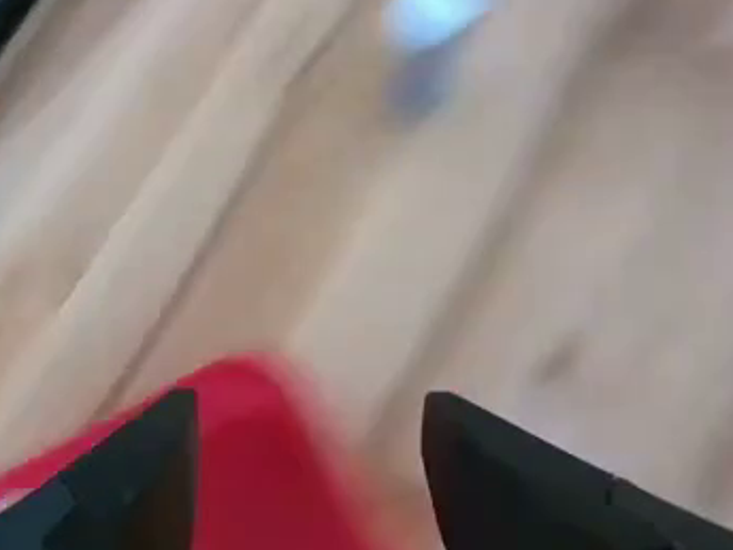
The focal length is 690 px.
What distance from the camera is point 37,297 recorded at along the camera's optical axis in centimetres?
27.3

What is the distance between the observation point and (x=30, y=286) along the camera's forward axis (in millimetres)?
274

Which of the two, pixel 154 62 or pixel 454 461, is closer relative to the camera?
pixel 454 461

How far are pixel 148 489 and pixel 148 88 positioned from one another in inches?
10.37

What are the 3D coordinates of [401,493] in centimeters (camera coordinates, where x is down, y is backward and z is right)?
(8.2, -26.2, 1.2)

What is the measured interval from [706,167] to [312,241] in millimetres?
159

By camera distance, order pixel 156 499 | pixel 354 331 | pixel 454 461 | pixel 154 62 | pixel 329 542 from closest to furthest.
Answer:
pixel 156 499
pixel 454 461
pixel 329 542
pixel 354 331
pixel 154 62

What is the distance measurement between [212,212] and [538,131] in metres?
0.14

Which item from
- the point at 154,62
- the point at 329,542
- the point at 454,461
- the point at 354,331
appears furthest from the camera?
the point at 154,62

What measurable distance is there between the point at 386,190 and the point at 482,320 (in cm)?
6.5

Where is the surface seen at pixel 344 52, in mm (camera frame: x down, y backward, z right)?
(-97, -308, -11)

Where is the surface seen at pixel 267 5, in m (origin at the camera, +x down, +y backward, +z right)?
(-0.122, -0.312, -0.046)

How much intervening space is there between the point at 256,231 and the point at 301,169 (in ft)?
0.11

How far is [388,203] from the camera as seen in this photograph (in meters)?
0.29

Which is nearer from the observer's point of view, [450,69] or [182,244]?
[182,244]

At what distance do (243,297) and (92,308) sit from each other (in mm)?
64

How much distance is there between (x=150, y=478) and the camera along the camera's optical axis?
72mm

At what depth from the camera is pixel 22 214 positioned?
282mm

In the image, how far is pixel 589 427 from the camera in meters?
0.27

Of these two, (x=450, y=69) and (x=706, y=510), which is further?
(x=450, y=69)

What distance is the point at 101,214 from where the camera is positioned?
28.4 centimetres

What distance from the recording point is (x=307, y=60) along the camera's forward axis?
30.6 cm

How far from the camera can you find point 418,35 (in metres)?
0.31
